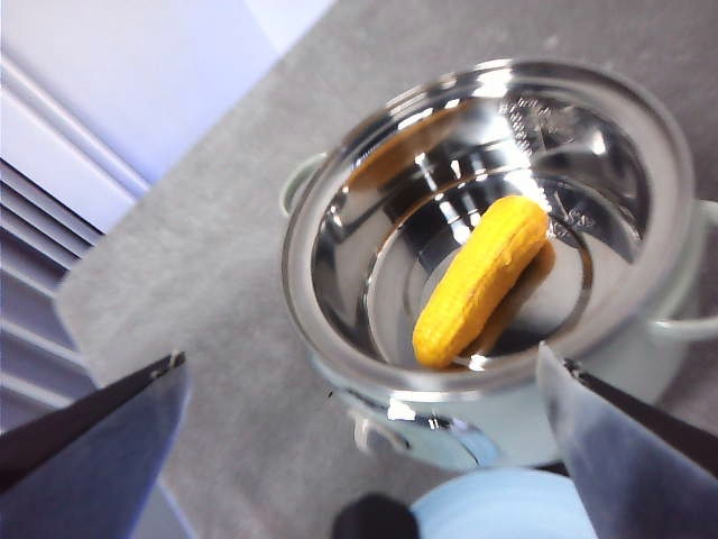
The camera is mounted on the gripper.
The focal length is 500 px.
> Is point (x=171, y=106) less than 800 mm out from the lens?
Nope.
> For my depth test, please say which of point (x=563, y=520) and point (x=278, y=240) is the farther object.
point (x=278, y=240)
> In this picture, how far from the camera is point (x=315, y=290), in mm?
323
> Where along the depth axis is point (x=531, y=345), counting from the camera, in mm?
331
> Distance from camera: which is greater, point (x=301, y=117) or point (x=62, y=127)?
point (x=62, y=127)
